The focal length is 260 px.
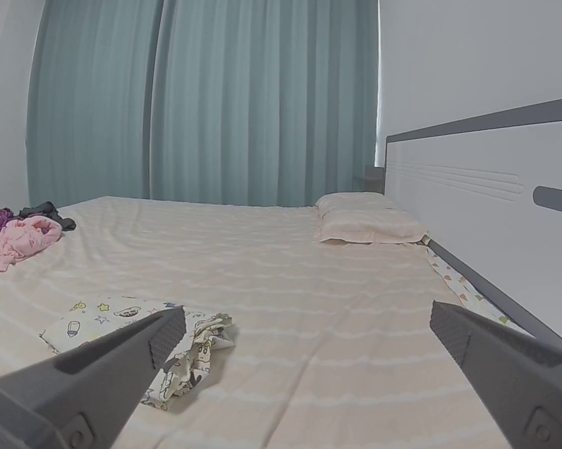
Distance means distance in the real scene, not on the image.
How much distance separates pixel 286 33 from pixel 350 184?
1243mm

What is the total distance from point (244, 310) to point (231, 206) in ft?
3.663

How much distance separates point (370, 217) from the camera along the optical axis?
98.7 cm

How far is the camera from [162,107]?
5.894 feet

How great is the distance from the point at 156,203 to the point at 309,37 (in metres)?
1.589

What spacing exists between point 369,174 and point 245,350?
1.574 metres

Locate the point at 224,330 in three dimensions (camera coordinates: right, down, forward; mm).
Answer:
(-110, 207, 494)

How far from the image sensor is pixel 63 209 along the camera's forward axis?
129.4 cm

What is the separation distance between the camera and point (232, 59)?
1.662m

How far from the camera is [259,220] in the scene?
50.49 inches

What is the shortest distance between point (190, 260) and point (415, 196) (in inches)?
37.06

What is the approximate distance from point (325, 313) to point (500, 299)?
415 millimetres

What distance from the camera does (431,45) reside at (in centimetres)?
80.2

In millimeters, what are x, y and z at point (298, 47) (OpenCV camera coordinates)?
(114, -1273, 1607)

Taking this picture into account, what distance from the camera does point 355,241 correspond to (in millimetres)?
946

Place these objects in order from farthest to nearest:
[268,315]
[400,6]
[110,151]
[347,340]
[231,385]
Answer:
[110,151] → [400,6] → [268,315] → [347,340] → [231,385]

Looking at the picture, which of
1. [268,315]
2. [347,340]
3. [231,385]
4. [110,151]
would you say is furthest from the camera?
[110,151]

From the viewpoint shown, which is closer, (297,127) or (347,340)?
(347,340)

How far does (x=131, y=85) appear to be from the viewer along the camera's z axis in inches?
68.76

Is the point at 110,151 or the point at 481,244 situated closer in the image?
the point at 481,244

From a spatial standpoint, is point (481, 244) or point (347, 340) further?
point (481, 244)

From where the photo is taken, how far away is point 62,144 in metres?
1.901

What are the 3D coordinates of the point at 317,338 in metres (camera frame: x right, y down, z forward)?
(0.065, 0.213, 0.470)
